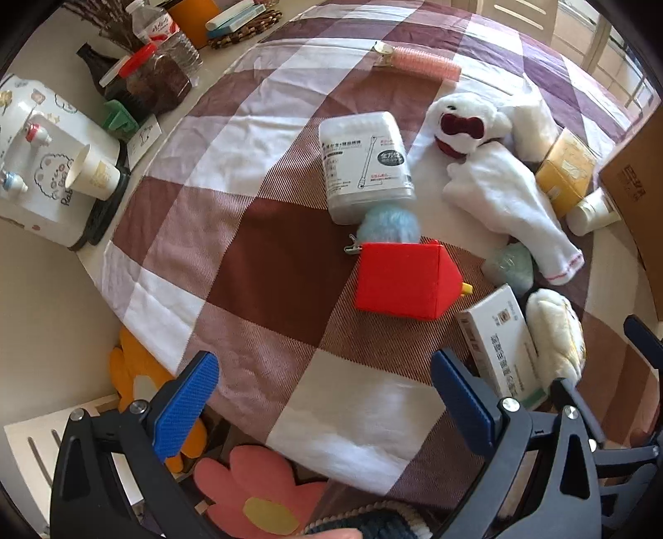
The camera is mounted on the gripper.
Tell me if the red block would slide into a 2.1 cm opening without touching the sides.
Answer: Nope.
What distance is the cardboard box at (493, 326) from the camera at? Answer in a sentence.
Answer: The distance between the camera and the cardboard box at (493, 326) comes out to 13.3 cm.
